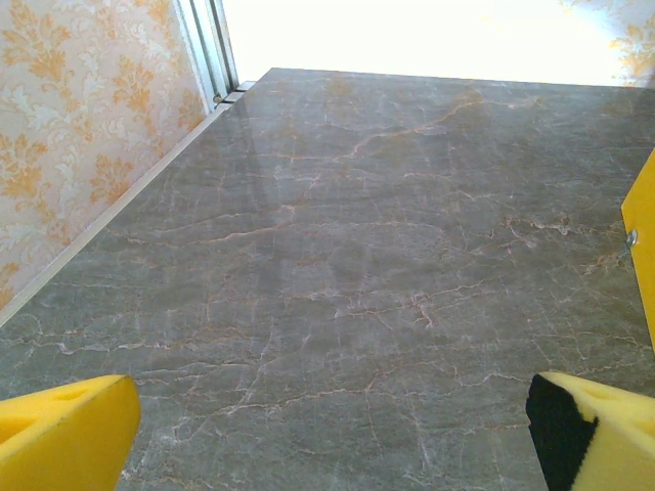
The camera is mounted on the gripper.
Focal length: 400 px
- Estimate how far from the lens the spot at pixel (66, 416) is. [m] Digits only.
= 0.073
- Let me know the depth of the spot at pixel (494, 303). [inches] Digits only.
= 8.4
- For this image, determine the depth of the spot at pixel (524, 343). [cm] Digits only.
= 19.4
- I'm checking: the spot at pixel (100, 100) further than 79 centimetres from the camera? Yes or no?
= no
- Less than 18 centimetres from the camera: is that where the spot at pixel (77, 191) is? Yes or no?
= no
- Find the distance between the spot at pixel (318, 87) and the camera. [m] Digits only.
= 0.422
